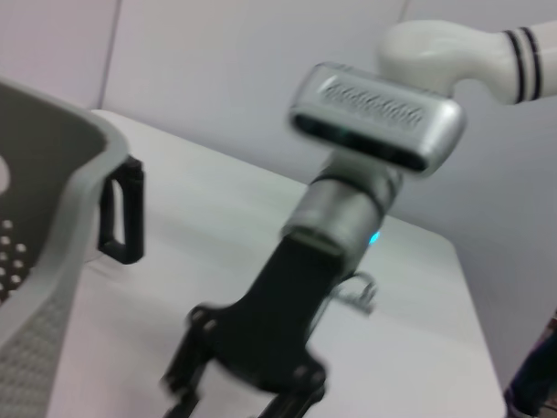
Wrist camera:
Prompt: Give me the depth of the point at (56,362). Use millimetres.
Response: 283

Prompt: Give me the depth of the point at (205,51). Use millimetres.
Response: 835

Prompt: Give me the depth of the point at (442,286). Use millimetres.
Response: 706

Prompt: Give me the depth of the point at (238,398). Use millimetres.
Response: 411

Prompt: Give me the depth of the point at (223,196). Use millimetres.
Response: 731

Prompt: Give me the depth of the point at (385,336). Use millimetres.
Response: 559

